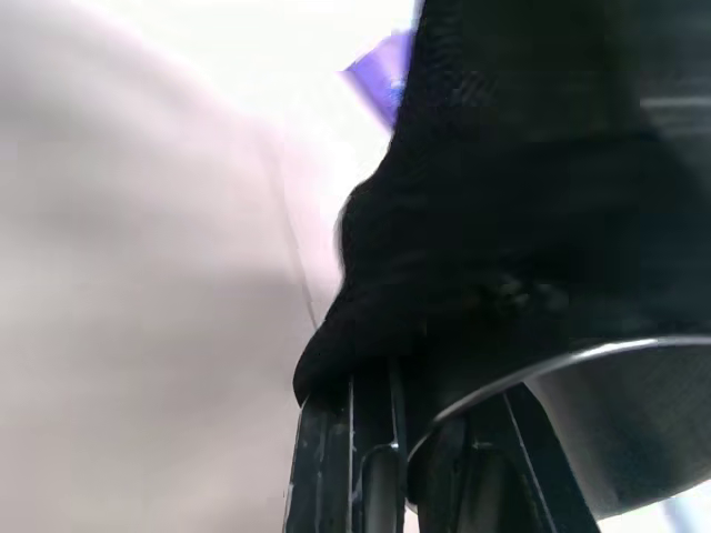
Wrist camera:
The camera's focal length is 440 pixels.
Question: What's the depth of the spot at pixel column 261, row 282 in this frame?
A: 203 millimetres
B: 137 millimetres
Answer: A

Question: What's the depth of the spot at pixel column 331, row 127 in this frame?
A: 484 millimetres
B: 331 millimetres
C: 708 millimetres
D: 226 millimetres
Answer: B

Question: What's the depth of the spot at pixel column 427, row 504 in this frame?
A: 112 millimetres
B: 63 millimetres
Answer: B

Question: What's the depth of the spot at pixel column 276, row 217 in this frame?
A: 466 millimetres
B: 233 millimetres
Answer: B

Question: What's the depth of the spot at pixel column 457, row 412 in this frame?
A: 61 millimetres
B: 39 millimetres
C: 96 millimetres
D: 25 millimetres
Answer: A

